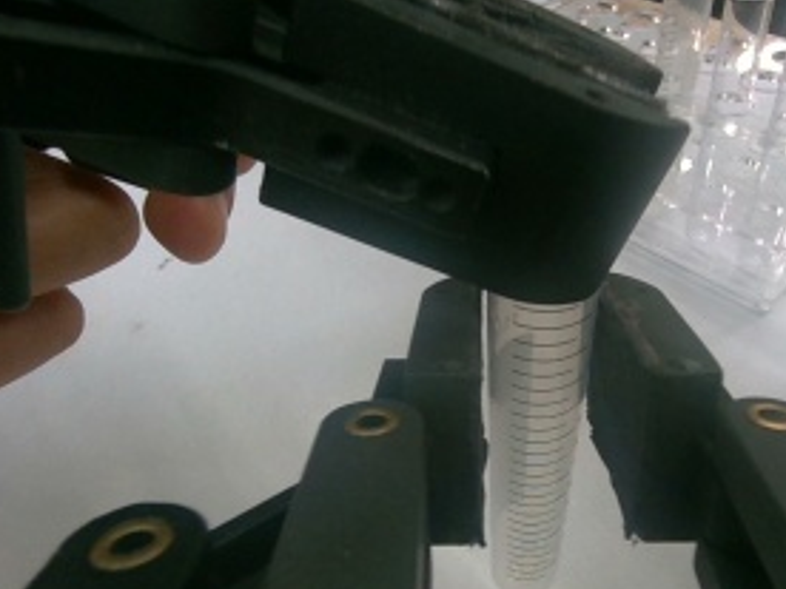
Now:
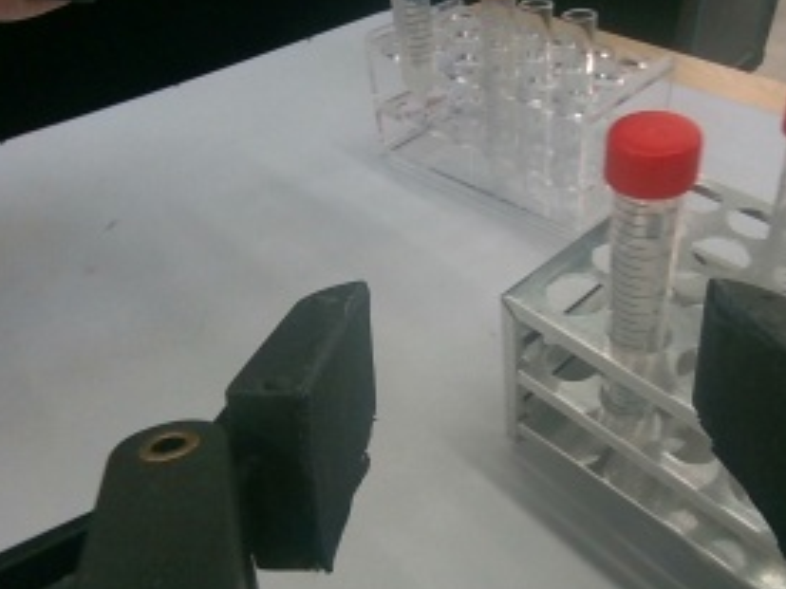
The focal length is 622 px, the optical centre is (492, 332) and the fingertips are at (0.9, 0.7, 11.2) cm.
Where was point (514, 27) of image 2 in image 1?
[693, 20]
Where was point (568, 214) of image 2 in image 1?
[745, 272]
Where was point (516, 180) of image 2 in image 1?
[676, 223]
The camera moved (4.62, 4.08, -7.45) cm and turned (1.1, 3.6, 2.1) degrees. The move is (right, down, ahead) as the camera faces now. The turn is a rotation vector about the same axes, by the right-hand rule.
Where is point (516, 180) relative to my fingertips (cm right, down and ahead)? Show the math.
Same point in image 1: (676, 223)
Lens distortion: small
Without the rotation = (676, 223) rotated by (-1.1, -3.6, -2.1) degrees = (630, 231)
Parallax in x = 630 - 516 = 114 px
Pixels from centre = 630 - 492 = 138 px
Depth = (focal length * move right - pixels from centre * move ahead) / parallax = (622 * 4.62 - 138 * (-7.45)) / 114 = (2873.64 - (-1028.1)) / 114 = 3901.74 / 114 = 34.2 cm
Right of the camera = (x - centre x) * depth / focal length = (516 - 492) * 34.2 / 622 = 1.3 cm
Down from the camera = (y - centre y) * depth / focal length = (180 - 332) * 34.2 / 622 = -8.4 cm
From the fingertips = (right, down, depth) - fingertips = (1.3, -8.4, 34.2) - (0.9, 0.7, 11.2) = (0.4, -9.1, 23.0) cm
Between the fingers? no
